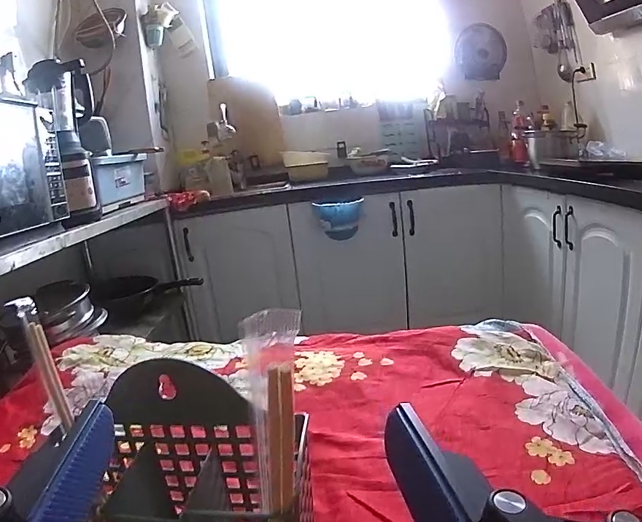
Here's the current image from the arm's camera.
Compare the depth of the spot at (187, 306) and the spot at (285, 78); which is closer to the camera?
Options: the spot at (285, 78) | the spot at (187, 306)
the spot at (187, 306)
Range to the spot at (352, 86)?
Options: 2.10 m | 4.86 m | 1.38 m | 3.19 m
2.10 m
Which is more close to camera, the spot at (250, 423) or the spot at (293, 497)?
Options: the spot at (250, 423) | the spot at (293, 497)
the spot at (293, 497)
Could you work out the distance between the spot at (187, 306) and the spot at (321, 58)?
Options: 1.37 m | 2.22 m | 3.59 m
1.37 m
Is the spot at (590, 147) nearer the camera than the spot at (321, 58) is?
Options: Yes | No
Yes
What distance separates the spot at (590, 147) from the spot at (250, 423)?
Options: 1.81 m | 3.81 m
1.81 m
How distant is the spot at (293, 497) from the spot at (285, 78)?
Options: 2.17 m | 3.94 m
2.17 m
